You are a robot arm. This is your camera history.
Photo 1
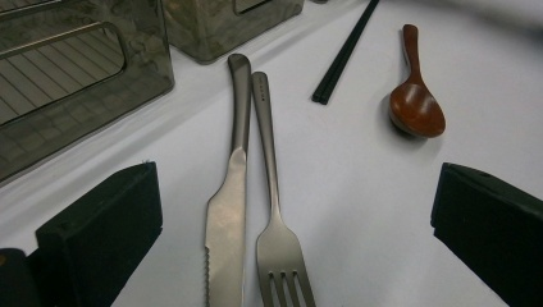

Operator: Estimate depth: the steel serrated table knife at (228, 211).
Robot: 15.4 cm
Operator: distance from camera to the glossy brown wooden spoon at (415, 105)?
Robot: 20.4 cm
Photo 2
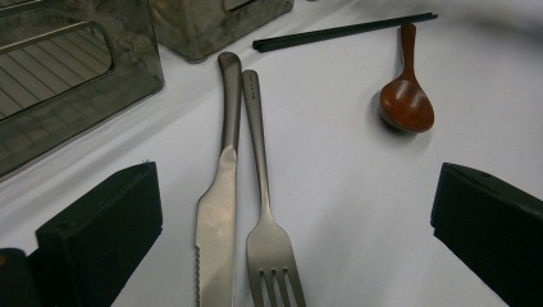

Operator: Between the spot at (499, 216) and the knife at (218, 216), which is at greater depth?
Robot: the knife at (218, 216)
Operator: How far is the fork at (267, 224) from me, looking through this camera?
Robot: 15.3 cm
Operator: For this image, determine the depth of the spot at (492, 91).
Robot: 25.5 cm
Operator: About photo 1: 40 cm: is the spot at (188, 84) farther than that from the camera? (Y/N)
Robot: N
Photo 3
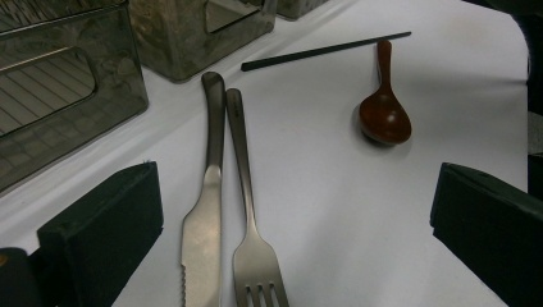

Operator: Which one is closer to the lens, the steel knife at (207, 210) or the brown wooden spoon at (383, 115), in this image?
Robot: the steel knife
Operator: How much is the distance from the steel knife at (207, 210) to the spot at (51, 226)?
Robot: 10.9 cm
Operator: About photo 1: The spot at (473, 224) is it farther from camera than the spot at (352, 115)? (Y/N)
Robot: N
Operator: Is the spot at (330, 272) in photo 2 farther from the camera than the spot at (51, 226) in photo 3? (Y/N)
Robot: Y
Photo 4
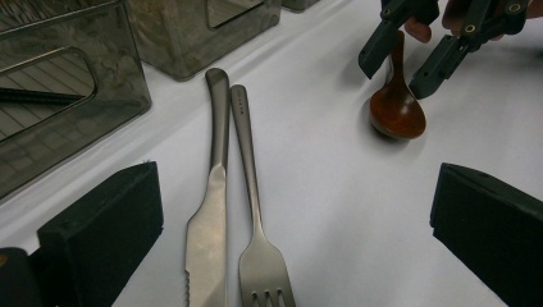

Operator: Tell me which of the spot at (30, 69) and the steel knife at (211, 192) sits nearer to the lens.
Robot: the steel knife at (211, 192)
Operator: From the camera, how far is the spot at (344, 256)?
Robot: 14.8 cm
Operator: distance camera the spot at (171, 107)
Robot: 21.0 cm
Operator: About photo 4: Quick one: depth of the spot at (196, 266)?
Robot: 13.7 cm
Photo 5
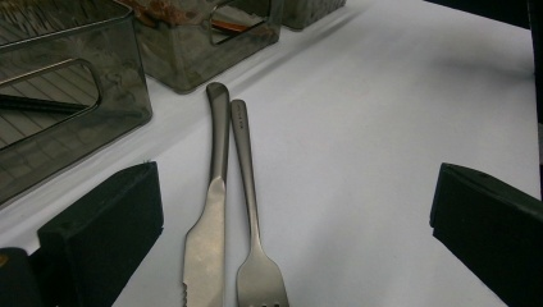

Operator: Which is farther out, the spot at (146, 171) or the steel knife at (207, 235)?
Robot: the steel knife at (207, 235)
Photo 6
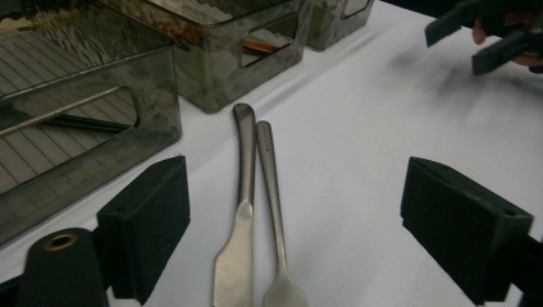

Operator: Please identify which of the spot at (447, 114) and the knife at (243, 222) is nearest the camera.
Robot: the knife at (243, 222)
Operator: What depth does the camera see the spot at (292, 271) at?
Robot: 16.0 cm
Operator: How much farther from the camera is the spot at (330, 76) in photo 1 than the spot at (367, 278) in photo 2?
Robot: 9.5 cm
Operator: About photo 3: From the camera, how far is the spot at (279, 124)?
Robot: 21.8 cm
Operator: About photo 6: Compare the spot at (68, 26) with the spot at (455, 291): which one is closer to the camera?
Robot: the spot at (455, 291)
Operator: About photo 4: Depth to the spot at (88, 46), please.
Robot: 14.9 cm
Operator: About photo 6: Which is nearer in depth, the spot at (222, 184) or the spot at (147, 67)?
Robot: the spot at (147, 67)
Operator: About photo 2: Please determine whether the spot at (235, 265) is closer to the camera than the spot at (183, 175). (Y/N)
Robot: Y
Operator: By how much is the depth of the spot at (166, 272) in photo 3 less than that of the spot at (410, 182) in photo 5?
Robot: 6.0 cm
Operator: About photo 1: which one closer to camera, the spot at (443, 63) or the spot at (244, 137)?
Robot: the spot at (244, 137)
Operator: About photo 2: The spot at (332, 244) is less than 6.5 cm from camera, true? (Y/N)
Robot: N
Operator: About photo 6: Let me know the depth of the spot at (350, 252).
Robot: 17.1 cm
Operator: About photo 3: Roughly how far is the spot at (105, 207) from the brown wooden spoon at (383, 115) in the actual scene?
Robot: 19.8 cm
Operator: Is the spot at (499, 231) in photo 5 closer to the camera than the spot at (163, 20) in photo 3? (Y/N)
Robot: Y
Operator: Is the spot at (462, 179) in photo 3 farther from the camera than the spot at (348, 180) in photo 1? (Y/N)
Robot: N
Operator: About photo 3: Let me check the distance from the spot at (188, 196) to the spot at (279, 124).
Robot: 8.9 cm
